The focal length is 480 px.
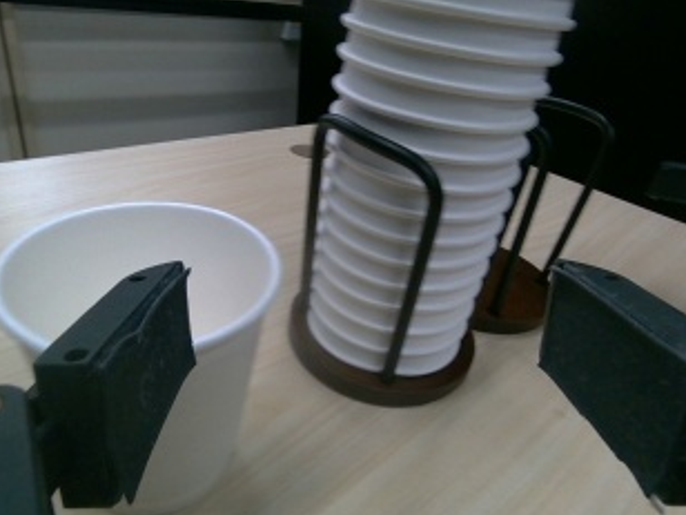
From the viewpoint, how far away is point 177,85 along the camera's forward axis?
5.005 feet

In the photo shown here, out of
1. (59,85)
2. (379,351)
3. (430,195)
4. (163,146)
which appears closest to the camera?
(430,195)

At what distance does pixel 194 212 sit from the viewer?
185 mm

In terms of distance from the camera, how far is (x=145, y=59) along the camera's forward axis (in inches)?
55.65

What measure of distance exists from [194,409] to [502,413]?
16.8 centimetres

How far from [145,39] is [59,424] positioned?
1.58m

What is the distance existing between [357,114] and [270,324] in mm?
138

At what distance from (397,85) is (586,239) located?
348mm

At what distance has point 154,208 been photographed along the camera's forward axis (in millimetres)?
182

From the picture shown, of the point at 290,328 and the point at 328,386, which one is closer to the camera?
the point at 328,386

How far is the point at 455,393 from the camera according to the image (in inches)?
10.08

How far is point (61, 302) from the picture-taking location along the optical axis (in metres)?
0.16

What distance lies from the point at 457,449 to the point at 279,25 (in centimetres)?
174.6

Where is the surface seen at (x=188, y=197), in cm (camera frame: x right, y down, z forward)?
(-13.1, -5.1, 40.2)

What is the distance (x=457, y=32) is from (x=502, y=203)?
0.08m

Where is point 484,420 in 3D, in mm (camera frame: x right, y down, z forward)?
(70, 81, 243)

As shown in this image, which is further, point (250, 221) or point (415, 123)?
point (250, 221)

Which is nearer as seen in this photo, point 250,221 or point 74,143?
point 250,221

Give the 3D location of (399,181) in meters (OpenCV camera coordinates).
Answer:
(0.022, -0.029, 0.189)

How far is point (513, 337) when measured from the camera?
0.30 meters

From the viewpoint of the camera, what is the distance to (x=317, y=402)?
235mm

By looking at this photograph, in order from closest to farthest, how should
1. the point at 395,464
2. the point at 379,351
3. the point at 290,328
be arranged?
1. the point at 395,464
2. the point at 379,351
3. the point at 290,328

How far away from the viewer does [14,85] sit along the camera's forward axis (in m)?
1.21
